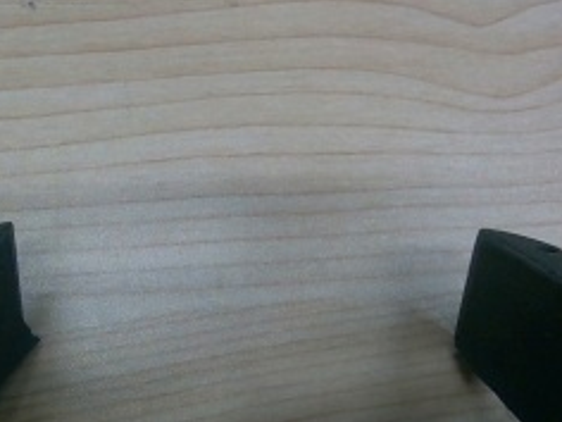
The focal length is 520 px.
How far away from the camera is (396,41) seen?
14.6 cm

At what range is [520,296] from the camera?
78 millimetres

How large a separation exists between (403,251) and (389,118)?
3.6cm

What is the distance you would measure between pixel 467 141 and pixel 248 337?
0.237 feet

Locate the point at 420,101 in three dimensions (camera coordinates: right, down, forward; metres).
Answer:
(0.034, -0.027, 0.138)

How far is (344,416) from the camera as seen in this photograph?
0.098 metres

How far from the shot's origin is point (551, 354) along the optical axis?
73mm

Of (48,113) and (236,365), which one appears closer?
(236,365)

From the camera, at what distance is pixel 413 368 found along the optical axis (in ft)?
0.344

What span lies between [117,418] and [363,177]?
75 mm

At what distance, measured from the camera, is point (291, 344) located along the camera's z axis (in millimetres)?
103

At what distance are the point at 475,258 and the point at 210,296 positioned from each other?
0.049 metres

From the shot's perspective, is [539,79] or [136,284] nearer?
[136,284]

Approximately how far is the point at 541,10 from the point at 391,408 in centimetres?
12.0

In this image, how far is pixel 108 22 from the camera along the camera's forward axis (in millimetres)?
137

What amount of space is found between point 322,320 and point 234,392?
0.076 ft

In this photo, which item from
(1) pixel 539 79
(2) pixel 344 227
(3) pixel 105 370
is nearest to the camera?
(3) pixel 105 370

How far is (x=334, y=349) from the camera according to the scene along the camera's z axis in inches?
4.10

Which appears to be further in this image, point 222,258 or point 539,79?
point 539,79

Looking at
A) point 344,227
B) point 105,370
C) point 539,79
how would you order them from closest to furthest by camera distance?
point 105,370, point 344,227, point 539,79

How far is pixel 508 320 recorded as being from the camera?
0.079 meters

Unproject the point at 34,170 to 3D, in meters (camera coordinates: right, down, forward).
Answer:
(-0.057, -0.010, 0.113)

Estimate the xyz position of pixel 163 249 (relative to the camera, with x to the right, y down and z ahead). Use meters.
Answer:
(-0.025, 0.008, 0.109)
